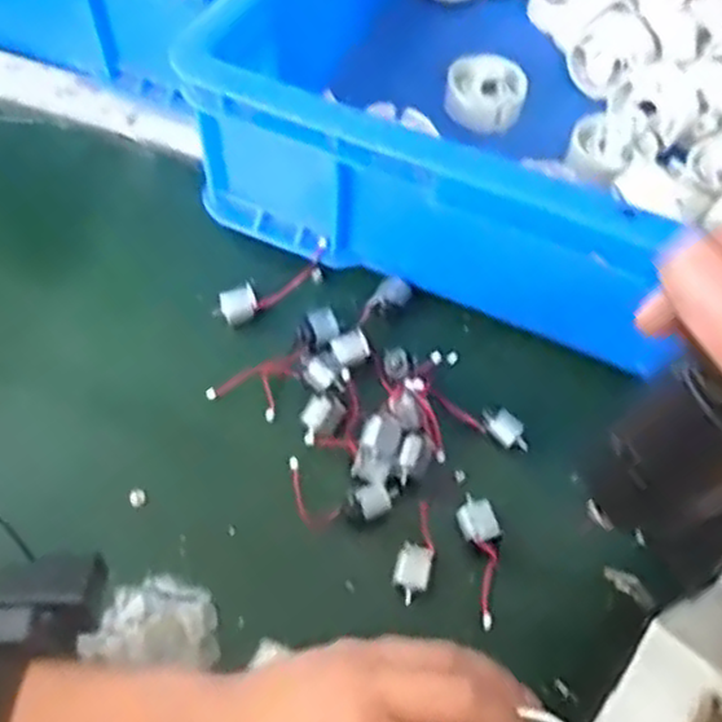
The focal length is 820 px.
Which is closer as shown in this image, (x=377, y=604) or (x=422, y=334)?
(x=377, y=604)

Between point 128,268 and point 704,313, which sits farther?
point 128,268

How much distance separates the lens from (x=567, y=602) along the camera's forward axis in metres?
0.43

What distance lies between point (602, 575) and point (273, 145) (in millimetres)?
332

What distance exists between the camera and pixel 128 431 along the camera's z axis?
467 millimetres

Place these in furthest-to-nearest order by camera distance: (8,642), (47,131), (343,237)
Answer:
1. (47,131)
2. (343,237)
3. (8,642)

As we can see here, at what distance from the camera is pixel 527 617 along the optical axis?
0.43m

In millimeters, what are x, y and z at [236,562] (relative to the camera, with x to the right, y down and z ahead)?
(-65, 104, 430)

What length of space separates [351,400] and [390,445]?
4.5cm

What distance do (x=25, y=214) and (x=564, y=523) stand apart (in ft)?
1.29

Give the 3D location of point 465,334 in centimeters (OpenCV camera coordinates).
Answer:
(6.2, -1.6, 49.2)

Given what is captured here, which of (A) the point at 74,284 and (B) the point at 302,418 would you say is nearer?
(B) the point at 302,418

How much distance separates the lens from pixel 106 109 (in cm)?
56.9

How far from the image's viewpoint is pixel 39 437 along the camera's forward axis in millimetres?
475

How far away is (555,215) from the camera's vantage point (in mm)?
387

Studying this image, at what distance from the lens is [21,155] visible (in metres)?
0.56

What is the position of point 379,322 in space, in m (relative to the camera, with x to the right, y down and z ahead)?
(0.011, -0.023, 0.494)

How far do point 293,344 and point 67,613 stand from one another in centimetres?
19.7

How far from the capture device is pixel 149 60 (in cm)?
55.3

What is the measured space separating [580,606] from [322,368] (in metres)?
0.18

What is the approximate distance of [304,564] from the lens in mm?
429

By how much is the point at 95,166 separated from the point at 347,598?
0.34m

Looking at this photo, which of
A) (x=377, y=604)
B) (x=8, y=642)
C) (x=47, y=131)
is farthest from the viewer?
(x=47, y=131)
